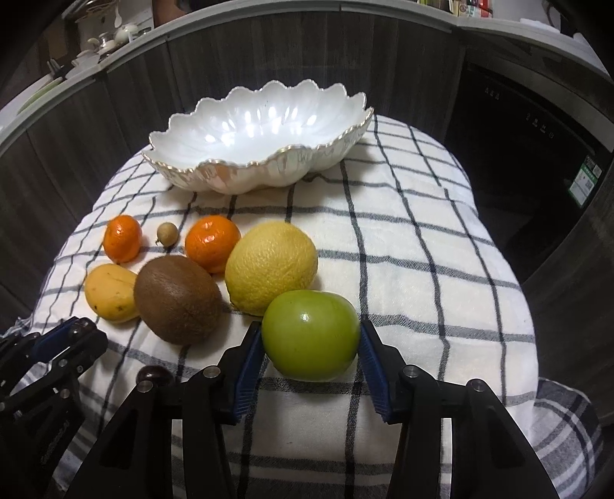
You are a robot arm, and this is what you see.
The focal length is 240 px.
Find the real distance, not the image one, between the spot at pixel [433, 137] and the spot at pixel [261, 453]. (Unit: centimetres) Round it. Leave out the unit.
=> 98
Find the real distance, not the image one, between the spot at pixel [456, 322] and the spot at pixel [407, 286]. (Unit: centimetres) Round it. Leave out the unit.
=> 5
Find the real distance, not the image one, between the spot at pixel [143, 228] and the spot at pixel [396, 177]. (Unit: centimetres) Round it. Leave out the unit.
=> 30
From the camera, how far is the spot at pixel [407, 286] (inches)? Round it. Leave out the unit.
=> 7
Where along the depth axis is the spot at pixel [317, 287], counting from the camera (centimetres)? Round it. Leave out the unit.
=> 17
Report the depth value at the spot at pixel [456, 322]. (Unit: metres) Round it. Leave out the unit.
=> 0.15
